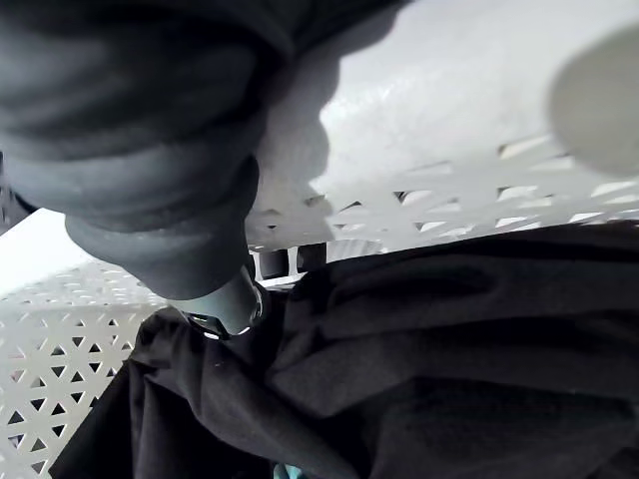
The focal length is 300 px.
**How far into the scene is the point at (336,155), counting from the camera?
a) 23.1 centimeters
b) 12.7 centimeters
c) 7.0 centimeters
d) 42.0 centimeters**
c)

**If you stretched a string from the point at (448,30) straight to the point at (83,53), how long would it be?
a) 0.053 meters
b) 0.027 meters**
a)

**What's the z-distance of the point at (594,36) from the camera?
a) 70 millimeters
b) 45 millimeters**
b)

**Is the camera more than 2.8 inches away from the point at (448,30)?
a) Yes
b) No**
b)

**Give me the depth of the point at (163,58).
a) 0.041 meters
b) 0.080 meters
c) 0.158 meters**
a)

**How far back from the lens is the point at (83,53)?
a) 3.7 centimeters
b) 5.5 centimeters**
a)

